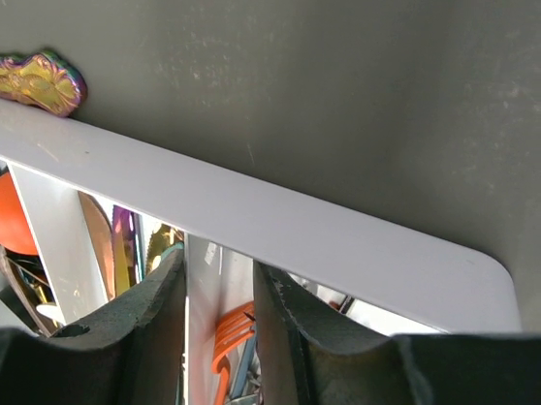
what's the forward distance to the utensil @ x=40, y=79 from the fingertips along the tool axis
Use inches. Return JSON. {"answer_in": 2.3}
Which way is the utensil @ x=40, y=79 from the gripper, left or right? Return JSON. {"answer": "left"}
